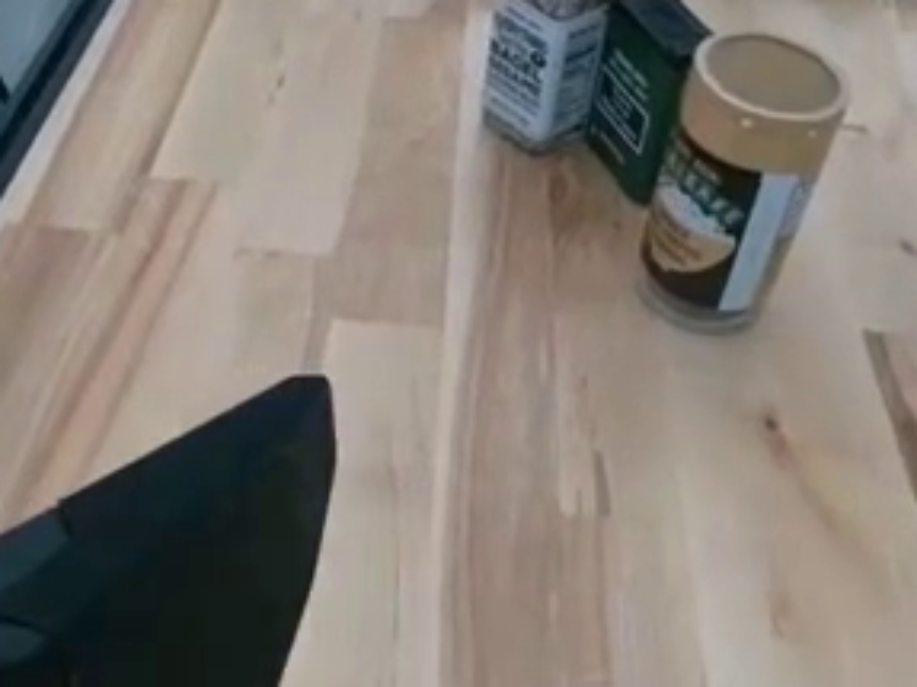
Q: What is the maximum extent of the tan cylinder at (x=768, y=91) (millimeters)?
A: 119 mm
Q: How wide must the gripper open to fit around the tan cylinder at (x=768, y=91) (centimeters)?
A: 5.5 cm
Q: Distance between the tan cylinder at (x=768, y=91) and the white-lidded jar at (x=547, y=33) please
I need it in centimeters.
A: 11.4 cm
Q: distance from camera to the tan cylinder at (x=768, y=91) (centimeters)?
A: 38.9 cm
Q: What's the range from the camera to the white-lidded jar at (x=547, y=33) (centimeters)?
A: 45.7 cm
